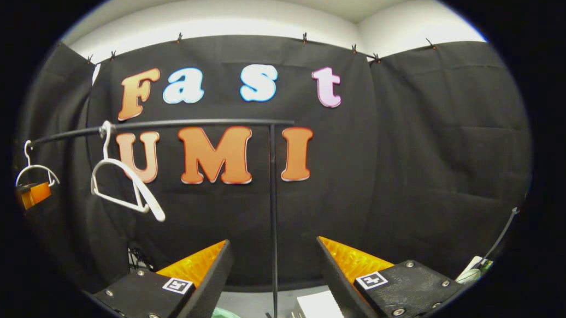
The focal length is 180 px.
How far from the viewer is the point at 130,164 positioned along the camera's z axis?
2.549 feet

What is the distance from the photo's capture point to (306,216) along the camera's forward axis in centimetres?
108.9

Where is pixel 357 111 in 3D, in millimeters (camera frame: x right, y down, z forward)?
(515, -369, 1074)

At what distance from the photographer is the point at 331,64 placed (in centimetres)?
101.0

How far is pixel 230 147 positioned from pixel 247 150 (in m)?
0.10

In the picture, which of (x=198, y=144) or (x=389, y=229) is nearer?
(x=198, y=144)

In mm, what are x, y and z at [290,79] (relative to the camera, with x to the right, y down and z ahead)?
(57, -538, 948)

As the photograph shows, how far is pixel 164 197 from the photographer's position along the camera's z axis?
867mm

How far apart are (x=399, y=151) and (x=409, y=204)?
409 mm

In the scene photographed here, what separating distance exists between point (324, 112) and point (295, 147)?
1.028 ft

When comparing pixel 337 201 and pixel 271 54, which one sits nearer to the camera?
pixel 271 54

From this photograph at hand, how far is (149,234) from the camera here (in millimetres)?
871

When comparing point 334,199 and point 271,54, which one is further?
point 334,199

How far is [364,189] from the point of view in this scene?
3.810 feet

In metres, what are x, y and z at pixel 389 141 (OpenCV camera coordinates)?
(0.755, -0.139, 1.065)

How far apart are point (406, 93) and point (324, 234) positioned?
1.26 m

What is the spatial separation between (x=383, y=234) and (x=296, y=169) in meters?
0.92

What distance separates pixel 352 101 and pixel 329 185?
2.137ft

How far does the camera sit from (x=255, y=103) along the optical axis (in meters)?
0.92

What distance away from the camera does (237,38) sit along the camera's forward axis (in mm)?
850

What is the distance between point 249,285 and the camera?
107.7 cm
